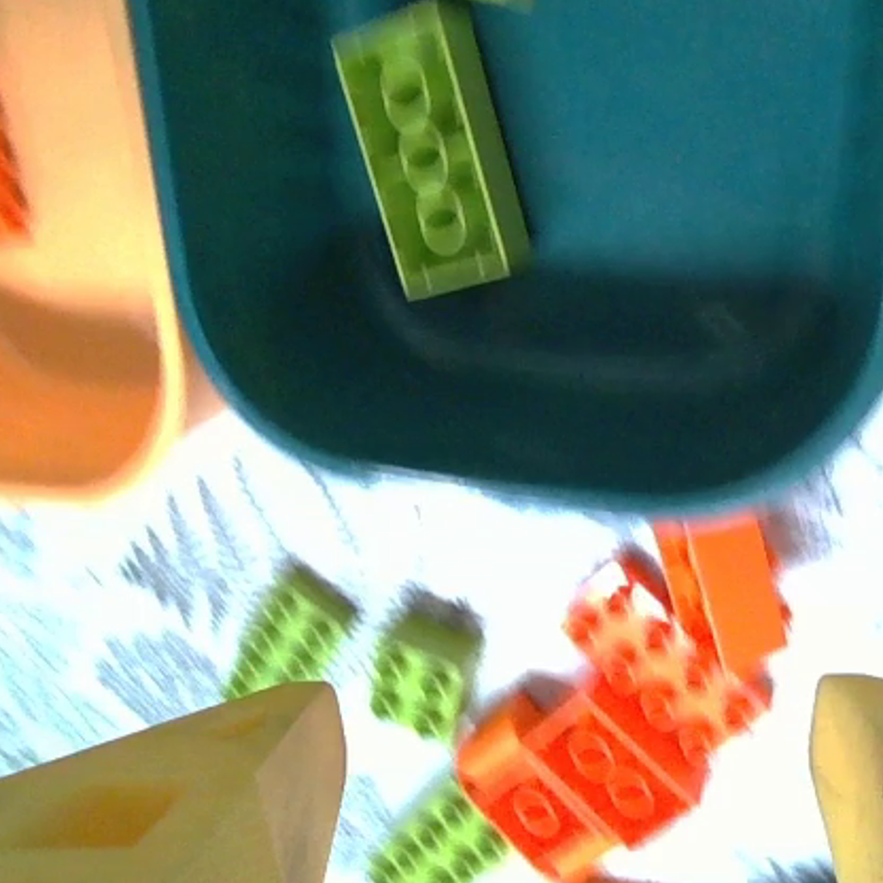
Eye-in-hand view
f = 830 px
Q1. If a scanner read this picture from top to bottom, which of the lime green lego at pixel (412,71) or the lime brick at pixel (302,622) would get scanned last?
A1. The lime brick.

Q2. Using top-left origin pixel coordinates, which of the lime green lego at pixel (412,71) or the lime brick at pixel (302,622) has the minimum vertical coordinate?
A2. The lime green lego.

